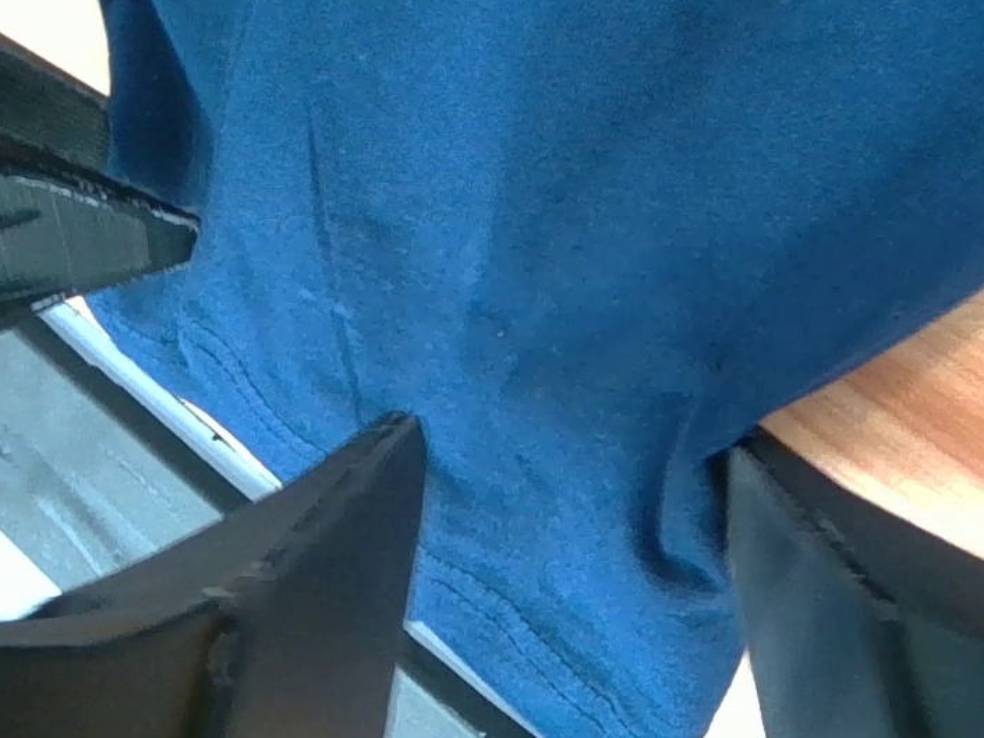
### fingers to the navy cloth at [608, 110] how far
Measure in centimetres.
5.3 centimeters

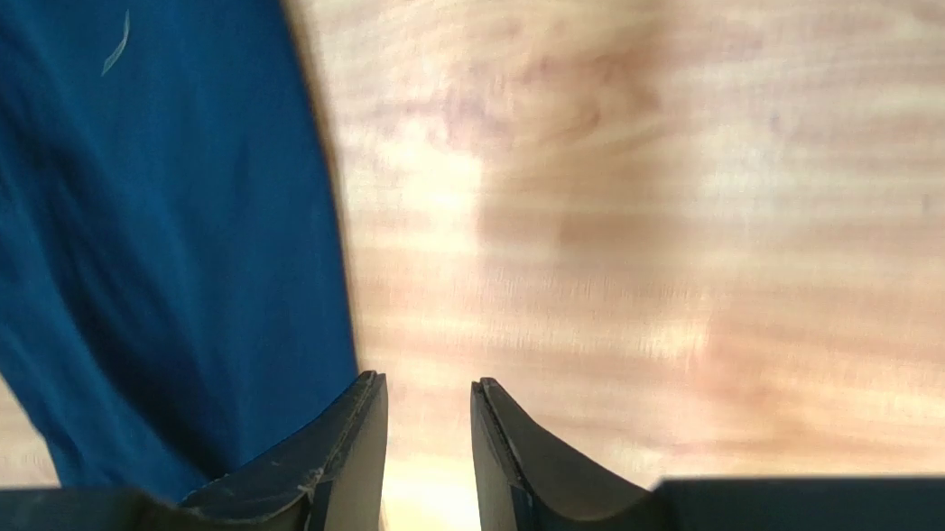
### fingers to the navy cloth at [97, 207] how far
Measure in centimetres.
15.6 centimeters

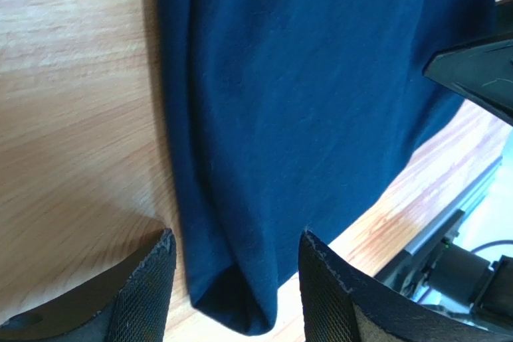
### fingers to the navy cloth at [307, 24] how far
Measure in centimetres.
7.8 centimeters

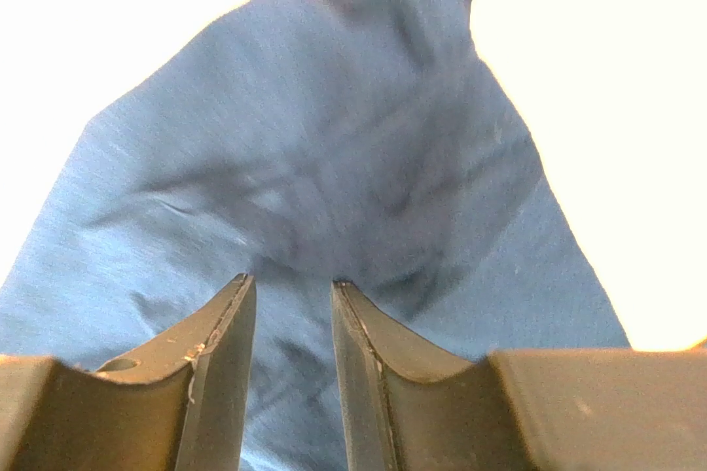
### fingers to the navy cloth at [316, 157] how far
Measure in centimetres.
4.5 centimeters

